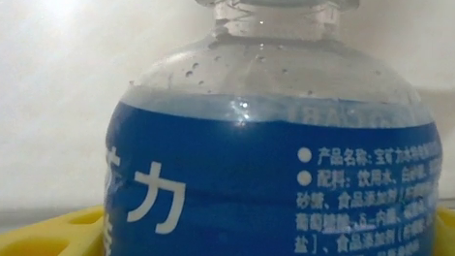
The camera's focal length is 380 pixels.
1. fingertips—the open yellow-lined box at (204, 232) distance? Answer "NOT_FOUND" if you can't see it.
NOT_FOUND
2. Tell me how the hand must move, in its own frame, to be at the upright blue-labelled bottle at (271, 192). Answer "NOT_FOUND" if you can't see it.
Right by 0.0 centimeters, then up by 3.3 centimeters, then back by 2.6 centimeters
